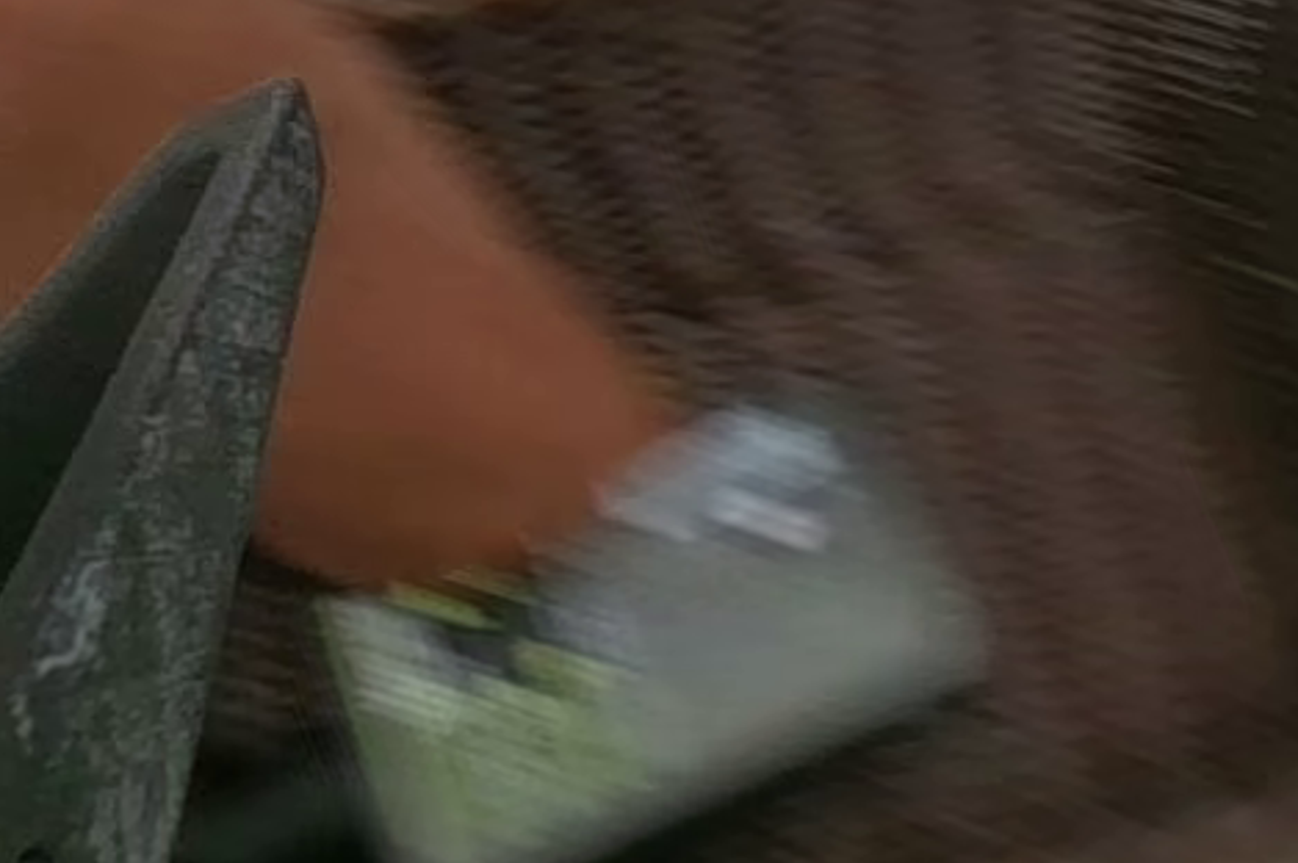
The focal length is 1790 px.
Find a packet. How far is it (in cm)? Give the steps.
Pixel: (660, 632)
Edge pixels: (349, 791), (916, 514)
Size in pixels = sqrt((916 - 349)^2 + (791 - 514)^2) = 631 px
Actual size ≈ 10.9 cm
Depth = focal length * actual size / size in pixels = 1790 * 10.9 / 631 = 30.9 cm
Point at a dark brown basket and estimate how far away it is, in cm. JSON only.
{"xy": [1216, 297], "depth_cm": 36.4}
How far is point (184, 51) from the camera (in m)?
0.279
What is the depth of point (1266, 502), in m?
0.345
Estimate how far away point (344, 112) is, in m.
0.292
